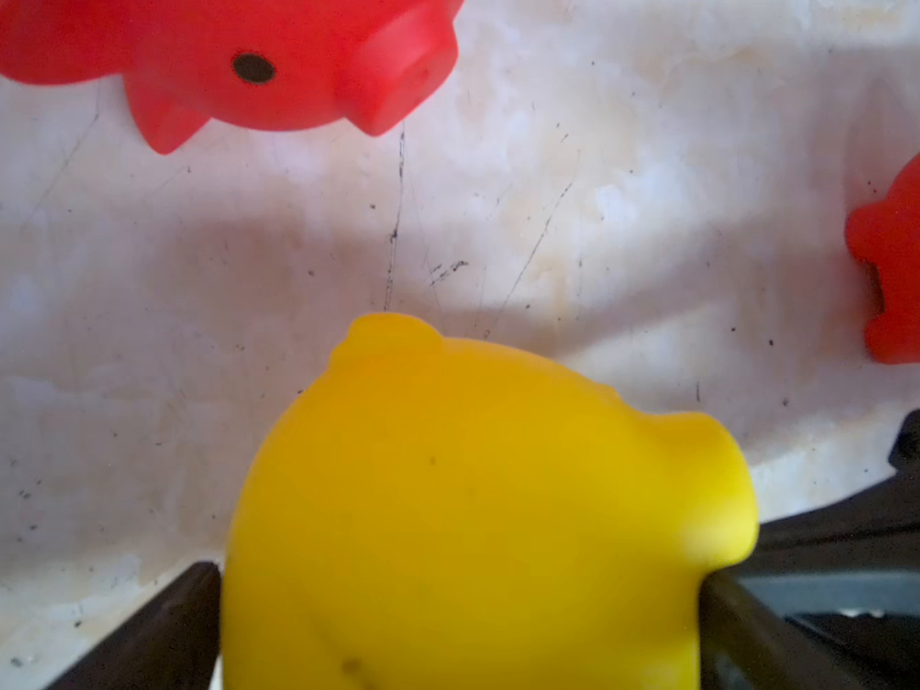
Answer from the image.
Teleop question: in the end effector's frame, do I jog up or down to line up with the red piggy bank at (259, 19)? up
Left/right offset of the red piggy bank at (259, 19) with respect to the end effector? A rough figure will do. left 3 cm
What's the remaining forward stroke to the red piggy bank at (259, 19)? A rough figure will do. 3 cm
